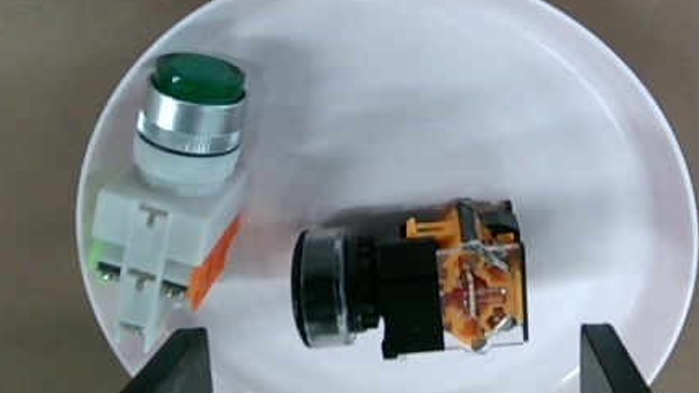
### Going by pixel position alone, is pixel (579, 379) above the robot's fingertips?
No.

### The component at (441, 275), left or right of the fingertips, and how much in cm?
Right 1.2 cm.

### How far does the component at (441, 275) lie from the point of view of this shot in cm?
18.3 cm.

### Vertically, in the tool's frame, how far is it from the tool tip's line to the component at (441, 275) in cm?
Up 0.9 cm.

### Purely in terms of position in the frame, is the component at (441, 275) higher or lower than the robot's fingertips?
Higher.

